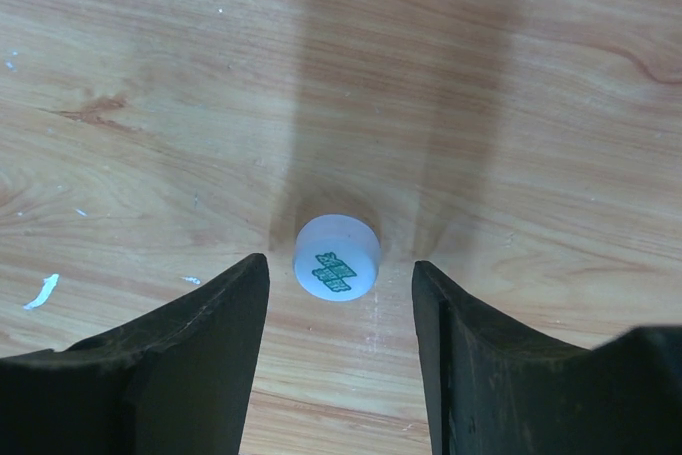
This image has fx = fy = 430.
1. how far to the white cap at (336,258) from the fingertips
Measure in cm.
1 centimetre.
